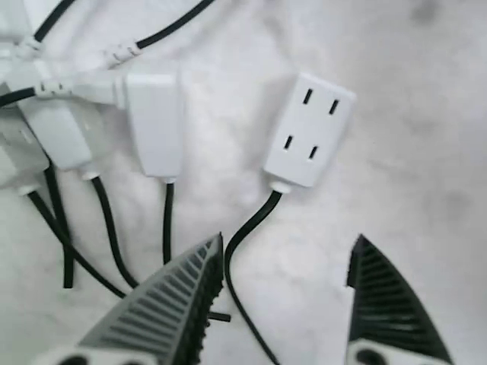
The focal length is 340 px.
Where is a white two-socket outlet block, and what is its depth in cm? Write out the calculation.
Location: (318, 106)
Opposite edges: (289, 182), (328, 83)
Size in the image = sqrt((328 - 289)^2 + (182 - 83)^2) = 106 px
Real size ≈ 4.7 cm
Distance from the camera = focal length * real size / size in the image = 340 * 4.7 / 106 = 15.1 cm
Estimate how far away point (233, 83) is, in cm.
16.8
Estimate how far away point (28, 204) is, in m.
0.198
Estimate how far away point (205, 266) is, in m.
0.109
